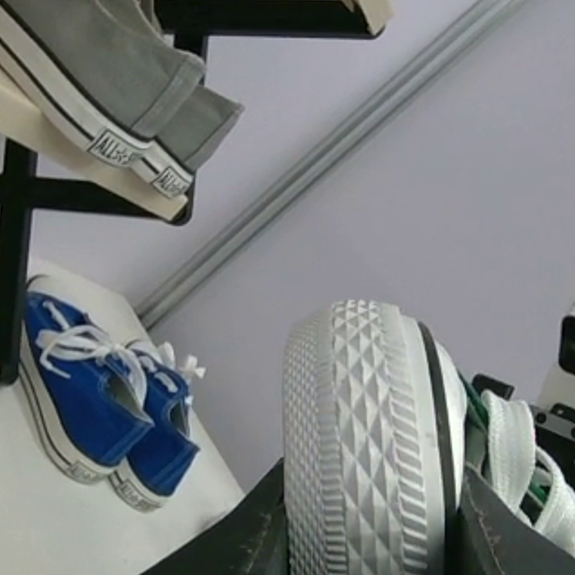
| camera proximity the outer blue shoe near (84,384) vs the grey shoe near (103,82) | grey shoe |
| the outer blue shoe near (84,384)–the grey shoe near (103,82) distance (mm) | 304 |
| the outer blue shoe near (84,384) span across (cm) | 9.8 |
